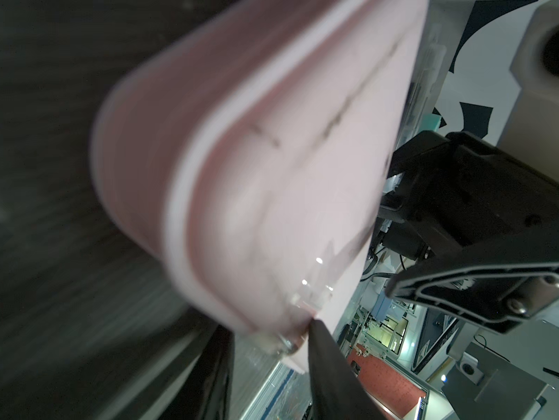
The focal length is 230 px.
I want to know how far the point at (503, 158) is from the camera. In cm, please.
14.6 cm
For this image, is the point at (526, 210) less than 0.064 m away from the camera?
no
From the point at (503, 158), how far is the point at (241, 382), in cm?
19.9 cm
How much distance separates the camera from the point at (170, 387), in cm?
8.3 cm
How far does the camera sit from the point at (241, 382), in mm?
141 mm
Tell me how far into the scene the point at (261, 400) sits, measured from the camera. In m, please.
0.198 m
